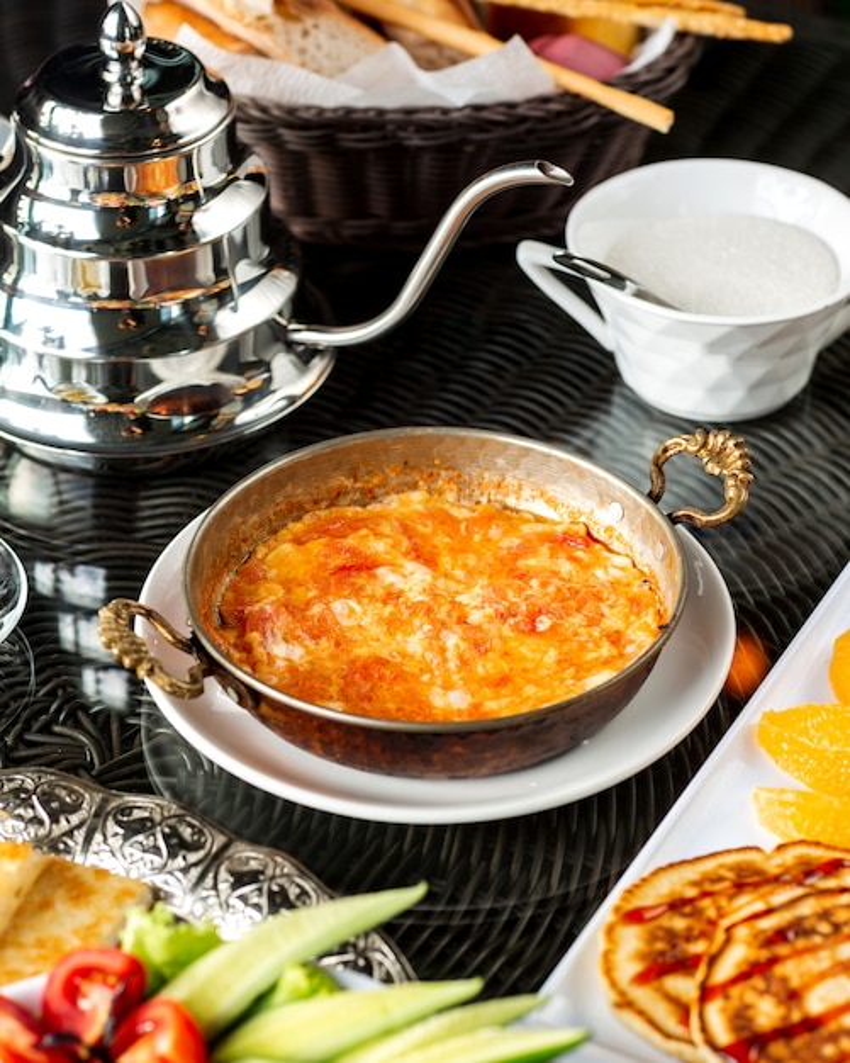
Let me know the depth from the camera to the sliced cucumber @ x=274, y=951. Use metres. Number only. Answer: 0.754
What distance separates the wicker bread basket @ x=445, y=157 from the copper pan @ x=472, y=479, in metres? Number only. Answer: 0.216
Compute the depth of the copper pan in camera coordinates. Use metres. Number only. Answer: 0.952
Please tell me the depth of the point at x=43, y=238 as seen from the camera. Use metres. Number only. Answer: 0.965
